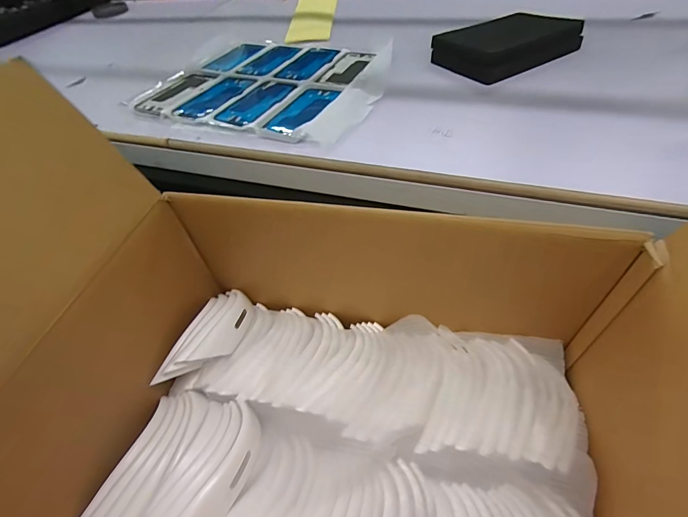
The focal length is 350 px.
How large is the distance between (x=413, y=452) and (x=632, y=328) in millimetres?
297

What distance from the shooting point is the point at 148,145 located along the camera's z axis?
566 mm

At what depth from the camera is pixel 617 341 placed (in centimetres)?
41.7

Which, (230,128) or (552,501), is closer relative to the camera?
(552,501)

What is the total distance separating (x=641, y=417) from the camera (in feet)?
1.189

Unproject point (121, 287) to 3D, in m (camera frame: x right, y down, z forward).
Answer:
(-0.297, 0.038, 0.469)

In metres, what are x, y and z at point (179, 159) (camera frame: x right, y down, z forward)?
(-0.269, -0.161, 0.574)

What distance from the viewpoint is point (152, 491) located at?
16.46 inches

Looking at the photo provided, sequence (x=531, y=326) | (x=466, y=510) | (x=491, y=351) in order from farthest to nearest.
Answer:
(x=531, y=326) > (x=491, y=351) > (x=466, y=510)

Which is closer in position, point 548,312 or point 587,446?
point 587,446

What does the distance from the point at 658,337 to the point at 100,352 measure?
2.074 ft

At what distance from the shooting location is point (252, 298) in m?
0.662

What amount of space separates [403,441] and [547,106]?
61.0 centimetres

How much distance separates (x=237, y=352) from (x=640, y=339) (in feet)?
1.719

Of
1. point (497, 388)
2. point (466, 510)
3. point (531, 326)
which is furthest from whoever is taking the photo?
point (531, 326)

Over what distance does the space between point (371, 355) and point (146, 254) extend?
1.196ft

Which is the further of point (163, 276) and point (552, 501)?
point (163, 276)

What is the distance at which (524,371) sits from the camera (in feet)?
1.683

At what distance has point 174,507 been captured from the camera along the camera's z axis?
15.47 inches

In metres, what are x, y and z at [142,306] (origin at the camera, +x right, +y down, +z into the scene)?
(-0.291, 0.069, 0.508)

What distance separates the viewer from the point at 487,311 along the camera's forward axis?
25.60 inches

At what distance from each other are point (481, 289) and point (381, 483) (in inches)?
14.71

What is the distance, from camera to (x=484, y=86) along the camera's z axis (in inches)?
25.76
